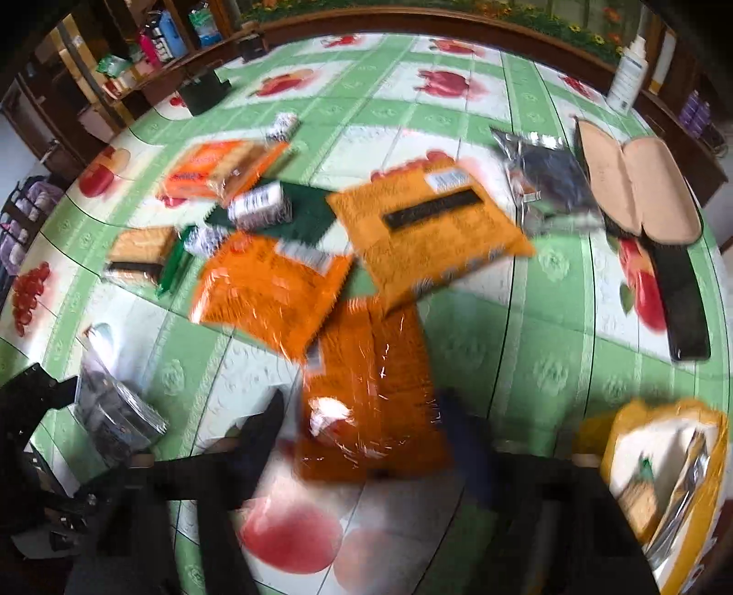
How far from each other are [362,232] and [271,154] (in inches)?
4.29

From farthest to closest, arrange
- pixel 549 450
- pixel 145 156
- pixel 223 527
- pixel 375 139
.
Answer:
1. pixel 145 156
2. pixel 375 139
3. pixel 549 450
4. pixel 223 527

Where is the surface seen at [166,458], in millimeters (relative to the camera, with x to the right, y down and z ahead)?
(-121, 89, 126)

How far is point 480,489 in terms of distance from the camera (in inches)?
2.63

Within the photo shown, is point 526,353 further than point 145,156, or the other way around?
point 145,156

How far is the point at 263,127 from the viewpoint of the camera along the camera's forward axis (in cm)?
22.1

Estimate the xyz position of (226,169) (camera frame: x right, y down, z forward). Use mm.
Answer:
(-96, -104, 164)

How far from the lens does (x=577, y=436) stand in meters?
0.097

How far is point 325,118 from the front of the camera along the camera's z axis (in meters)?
0.211

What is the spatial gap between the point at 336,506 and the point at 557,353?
138 millimetres

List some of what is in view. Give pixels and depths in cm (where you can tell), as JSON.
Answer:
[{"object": "orange packet", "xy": [371, 389], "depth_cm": 11.4}, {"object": "phone", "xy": [683, 293]}, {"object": "yellow-rimmed tray", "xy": [619, 440]}]

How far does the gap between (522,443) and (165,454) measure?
8.03 inches

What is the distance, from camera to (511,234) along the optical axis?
0.128 metres

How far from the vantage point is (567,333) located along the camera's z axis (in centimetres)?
12.7

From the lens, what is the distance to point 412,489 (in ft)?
0.367

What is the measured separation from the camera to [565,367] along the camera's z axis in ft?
0.396

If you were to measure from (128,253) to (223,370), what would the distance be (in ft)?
0.452

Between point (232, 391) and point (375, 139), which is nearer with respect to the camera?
point (232, 391)
